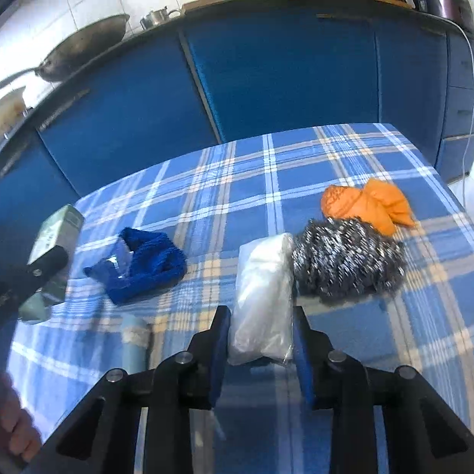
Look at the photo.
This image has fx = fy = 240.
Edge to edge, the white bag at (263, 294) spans 2.9 centimeters.
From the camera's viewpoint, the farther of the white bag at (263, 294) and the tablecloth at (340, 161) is the tablecloth.
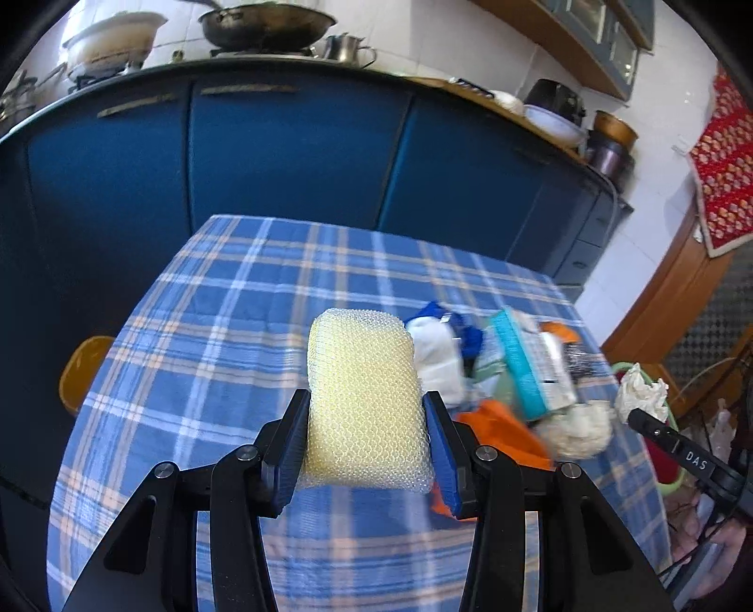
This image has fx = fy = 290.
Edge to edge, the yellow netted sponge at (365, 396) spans 4.3 centimeters.
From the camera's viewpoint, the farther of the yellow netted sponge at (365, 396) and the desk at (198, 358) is the desk.
